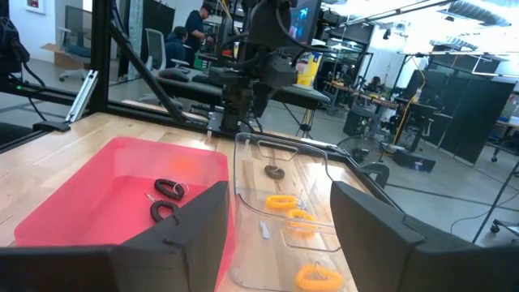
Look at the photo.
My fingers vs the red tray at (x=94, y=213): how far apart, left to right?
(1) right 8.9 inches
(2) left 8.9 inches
2
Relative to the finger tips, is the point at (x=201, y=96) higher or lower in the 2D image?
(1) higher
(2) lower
1
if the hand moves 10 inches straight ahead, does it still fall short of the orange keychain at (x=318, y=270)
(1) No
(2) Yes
1
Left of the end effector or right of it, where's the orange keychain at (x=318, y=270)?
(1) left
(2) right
2
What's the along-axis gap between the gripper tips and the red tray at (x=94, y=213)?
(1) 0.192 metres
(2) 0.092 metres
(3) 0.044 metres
1
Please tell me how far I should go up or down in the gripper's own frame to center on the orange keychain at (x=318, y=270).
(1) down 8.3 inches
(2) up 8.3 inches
1
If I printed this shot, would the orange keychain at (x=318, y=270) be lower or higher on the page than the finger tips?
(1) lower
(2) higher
1
